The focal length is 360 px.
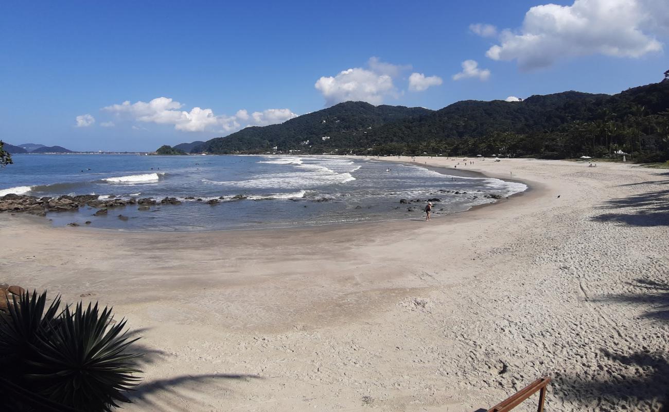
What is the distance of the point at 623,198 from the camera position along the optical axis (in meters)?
19.0

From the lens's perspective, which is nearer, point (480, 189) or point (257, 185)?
point (480, 189)

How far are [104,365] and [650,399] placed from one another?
6.25 m

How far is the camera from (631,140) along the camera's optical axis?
172 feet

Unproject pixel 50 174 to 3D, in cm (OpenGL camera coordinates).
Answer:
(-4340, 484, -5431)

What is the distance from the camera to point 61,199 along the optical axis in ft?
86.0

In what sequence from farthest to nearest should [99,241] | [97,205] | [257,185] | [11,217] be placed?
1. [257,185]
2. [97,205]
3. [11,217]
4. [99,241]

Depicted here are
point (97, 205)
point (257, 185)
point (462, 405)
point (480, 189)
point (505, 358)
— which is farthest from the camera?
point (257, 185)

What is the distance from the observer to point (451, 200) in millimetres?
25641

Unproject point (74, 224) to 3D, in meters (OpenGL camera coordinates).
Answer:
(-13.17, -0.95, -18.02)

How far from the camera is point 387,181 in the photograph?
4116 cm

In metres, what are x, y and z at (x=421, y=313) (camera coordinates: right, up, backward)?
(1.71, -2.13, -7.02)

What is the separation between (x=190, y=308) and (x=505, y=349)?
5982 mm

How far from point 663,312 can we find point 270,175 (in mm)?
49521

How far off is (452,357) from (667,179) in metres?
28.0

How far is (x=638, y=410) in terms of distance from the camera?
4.27 m

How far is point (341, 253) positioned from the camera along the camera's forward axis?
11859 millimetres

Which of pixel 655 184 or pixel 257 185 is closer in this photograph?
pixel 655 184

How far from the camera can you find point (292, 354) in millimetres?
5664

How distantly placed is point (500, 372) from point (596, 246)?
302 inches

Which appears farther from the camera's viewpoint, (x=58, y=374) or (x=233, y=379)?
(x=233, y=379)

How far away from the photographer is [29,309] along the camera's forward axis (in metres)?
3.62

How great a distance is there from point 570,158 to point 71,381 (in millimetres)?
69992
